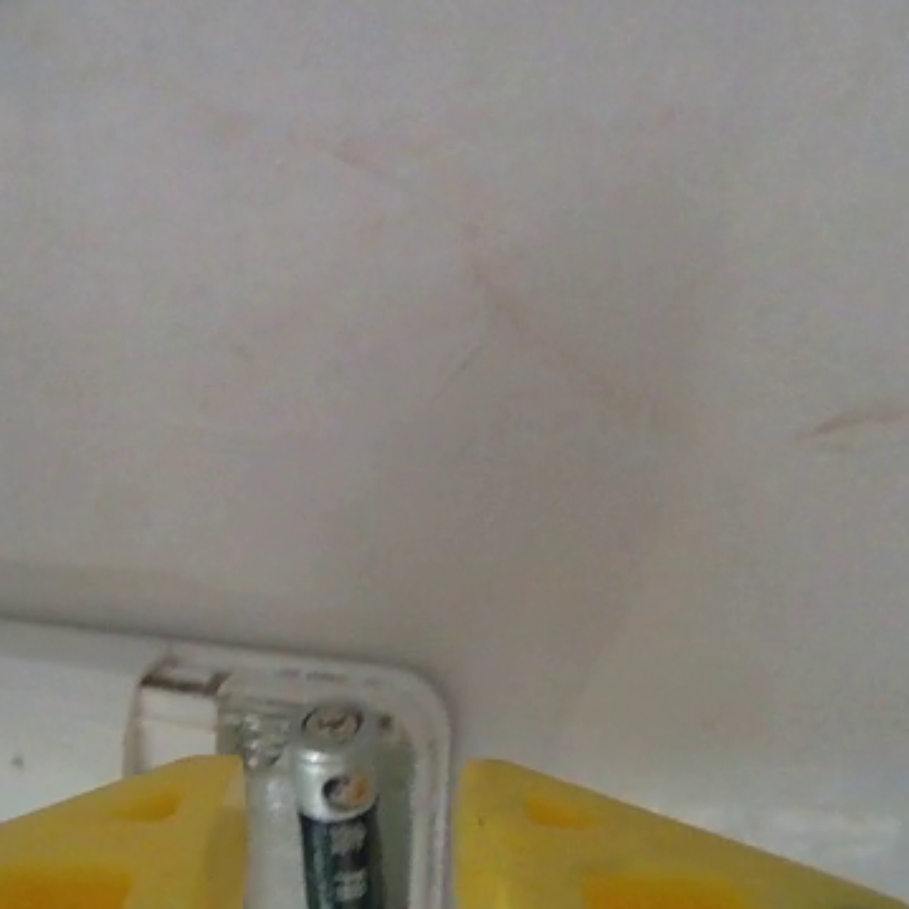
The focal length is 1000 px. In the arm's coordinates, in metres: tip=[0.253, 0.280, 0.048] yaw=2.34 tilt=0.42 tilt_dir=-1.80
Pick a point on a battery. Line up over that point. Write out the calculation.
Battery: pixel (345, 890)
Going straight down, the gripper lands at: (398, 718)
Error right in the picture ≈ -0.005 m
Error up in the picture ≈ -0.018 m
Picture right, in the arm's axes = (cos(yaw), sin(yaw)) = (cos(2.34), sin(2.34)) = (-0.696, 0.718)
Picture up, in the arm's axes = (-sin(yaw), cos(yaw)) = (-0.718, -0.696)
Move = error right × picture right + error up × picture up = -0.005 × (-0.696, 0.718) + (-0.018) × (-0.718, -0.696) = (0.016, 0.009) m
Target = tip + move = (0.253, 0.280) + (0.016, 0.009) = (0.269, 0.289) m
Distance to move = √(0.016² + 0.009²) = 0.018 m
Lined up before moving (within 0.02 m)? 0.018 < 0.02, so yes
